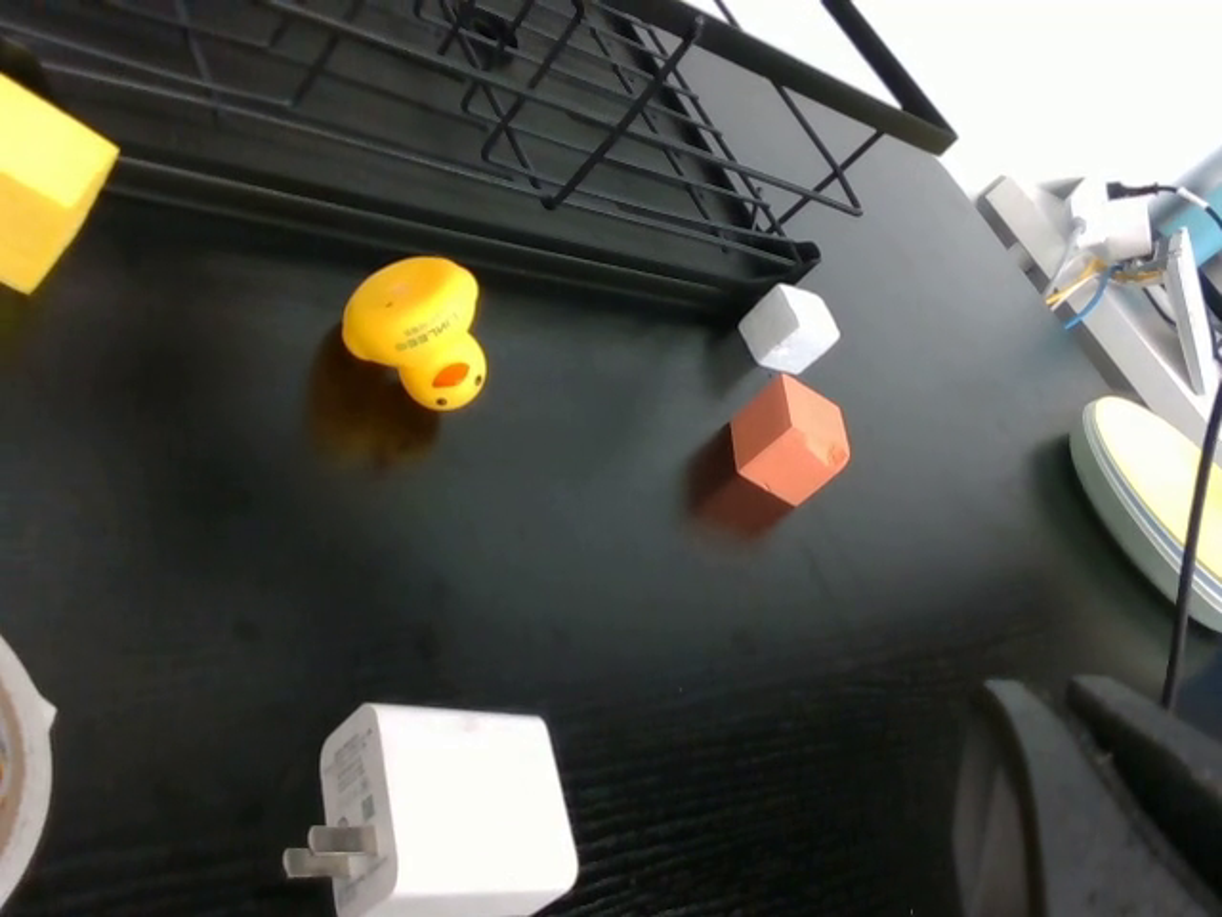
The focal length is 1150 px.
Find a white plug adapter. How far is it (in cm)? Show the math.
Pixel: (443, 812)
Endpoints: (323, 810), (568, 810)
Size in the image = 568 - 323 = 245 px
Real size ≈ 5.9 cm
Depth = focal length · real size / size in the image = 1150 · 5.9 / 245 = 27.7 cm
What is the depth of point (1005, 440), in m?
0.743
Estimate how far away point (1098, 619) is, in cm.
65.6
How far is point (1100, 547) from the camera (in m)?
0.729
